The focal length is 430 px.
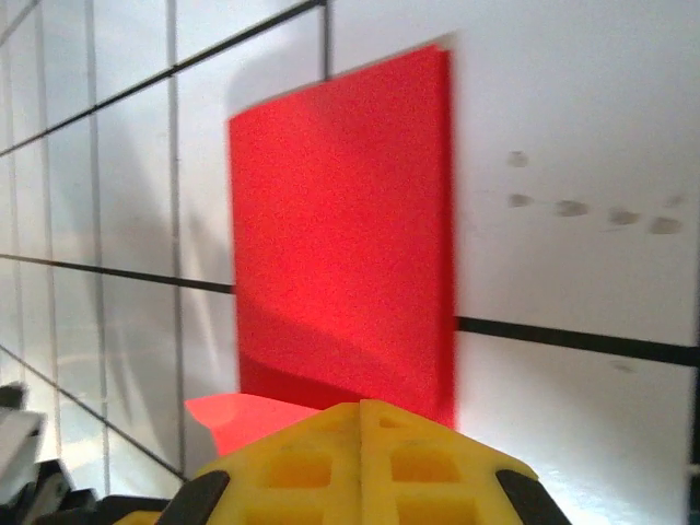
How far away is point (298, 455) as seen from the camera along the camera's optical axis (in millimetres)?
71

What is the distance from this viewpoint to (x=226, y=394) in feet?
0.60

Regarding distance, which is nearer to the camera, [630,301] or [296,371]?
[630,301]

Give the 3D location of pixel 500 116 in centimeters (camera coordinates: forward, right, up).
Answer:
(10.4, 3.7, 3.7)

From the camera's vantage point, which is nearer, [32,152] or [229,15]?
[229,15]

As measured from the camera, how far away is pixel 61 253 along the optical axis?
0.32 m

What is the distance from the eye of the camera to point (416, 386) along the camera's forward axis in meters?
0.12

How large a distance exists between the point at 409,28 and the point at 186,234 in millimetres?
134

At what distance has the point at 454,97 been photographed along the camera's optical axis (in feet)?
0.37

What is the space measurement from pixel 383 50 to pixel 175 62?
0.12 m

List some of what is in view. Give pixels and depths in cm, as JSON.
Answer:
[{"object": "red paper", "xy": [340, 219], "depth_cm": 13.9}]

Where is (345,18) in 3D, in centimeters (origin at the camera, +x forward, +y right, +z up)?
(13.4, -0.1, 7.8)

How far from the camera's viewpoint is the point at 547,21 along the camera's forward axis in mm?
96

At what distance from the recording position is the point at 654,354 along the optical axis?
87mm

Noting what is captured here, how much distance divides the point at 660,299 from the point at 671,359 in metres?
0.01

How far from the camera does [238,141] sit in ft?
0.56

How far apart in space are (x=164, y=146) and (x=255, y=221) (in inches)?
3.21

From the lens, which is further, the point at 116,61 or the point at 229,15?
the point at 116,61
